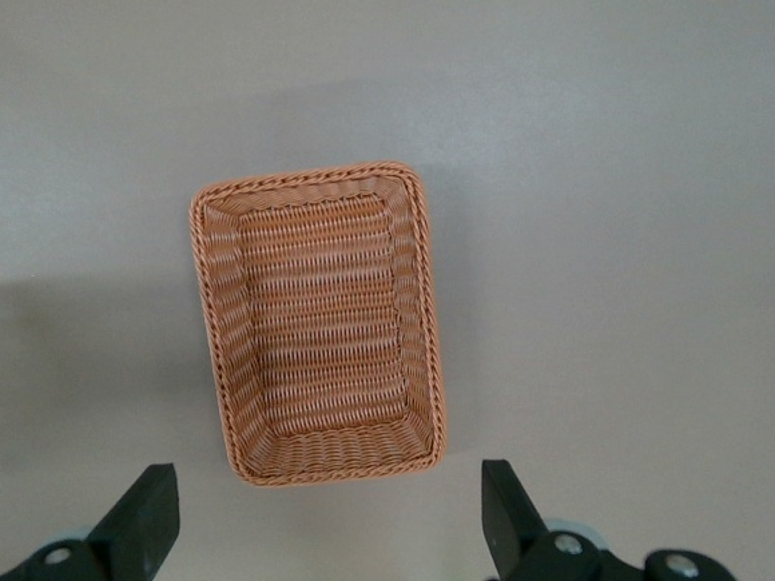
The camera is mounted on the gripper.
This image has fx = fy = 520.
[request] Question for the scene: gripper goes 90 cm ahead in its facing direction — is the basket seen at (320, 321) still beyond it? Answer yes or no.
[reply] no
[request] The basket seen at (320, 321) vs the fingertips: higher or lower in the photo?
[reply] higher
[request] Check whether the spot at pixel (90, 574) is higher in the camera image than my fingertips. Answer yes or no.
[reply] no
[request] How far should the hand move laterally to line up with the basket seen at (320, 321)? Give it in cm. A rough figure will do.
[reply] left by 4 cm
